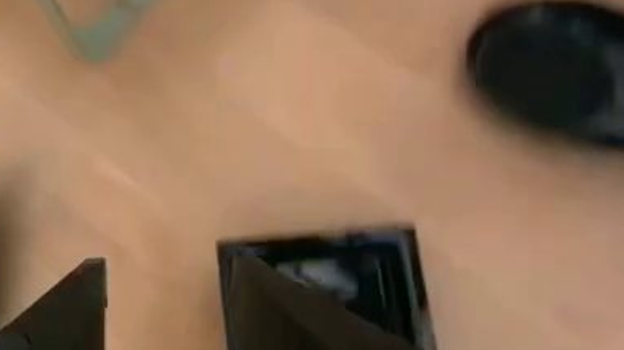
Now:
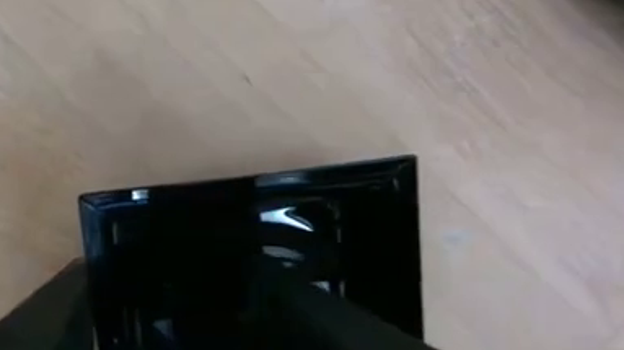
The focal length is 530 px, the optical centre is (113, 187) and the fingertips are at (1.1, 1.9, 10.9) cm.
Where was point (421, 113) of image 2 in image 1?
[408, 199]
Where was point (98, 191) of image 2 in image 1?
[231, 238]
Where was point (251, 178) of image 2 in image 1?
[316, 233]
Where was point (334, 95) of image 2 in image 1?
[352, 193]
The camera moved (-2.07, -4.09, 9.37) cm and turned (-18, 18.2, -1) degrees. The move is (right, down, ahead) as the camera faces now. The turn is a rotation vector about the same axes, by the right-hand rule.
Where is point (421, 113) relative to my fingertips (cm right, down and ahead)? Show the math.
Match in image 1: (408, 199)
Lens distortion: small
Without the rotation = (408, 199) rotated by (18, -18.2, 1) degrees = (222, 39)
Shift in x = 222 - 421 = -199 px
Pixels from centre = 222 - 113 = 109 px
Depth = (focal length * move right - pixels from centre * move ahead) / shift = (530 * (-2.07) - 109 * 9.37) / (-199) = (-1097.1 - 1021.33) / (-199) = -2118.43 / (-199) = 10.6 cm
Right of the camera = (x - centre x) * depth / focal length = (421 - 113) * 10.6 / 530 = 6.2 cm
Down from the camera = (y - centre y) * depth / focal length = (113 - 187) * 10.6 / 530 = -1.5 cm
Offset = (right, down, depth) - fingertips = (6.2, -1.5, 10.6) - (1.1, 1.9, 10.9) = (5.1, -3.4, -0.3) cm
Between the fingers? no
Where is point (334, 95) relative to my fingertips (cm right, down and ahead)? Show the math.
Match in image 1: (352, 193)
Lens distortion: small
Without the rotation = (352, 193) rotated by (18, -18.2, 1) degrees = (176, 30)
Shift in x = 176 - 334 = -158 px
Pixels from centre = 176 - 113 = 63 px
Depth = (focal length * move right - pixels from centre * move ahead) / shift = (530 * (-2.07) - 63 * 9.37) / (-158) = (-1097.1 - 590.31) / (-158) = -1687.41 / (-158) = 10.7 cm
Right of the camera = (x - centre x) * depth / focal length = (334 - 113) * 10.7 / 530 = 4.5 cm
Down from the camera = (y - centre y) * depth / focal length = (95 - 187) * 10.7 / 530 = -1.9 cm
Offset = (right, down, depth) - fingertips = (4.5, -1.9, 10.7) - (1.1, 1.9, 10.9) = (3.4, -3.8, -0.2) cm
Between the fingers? no
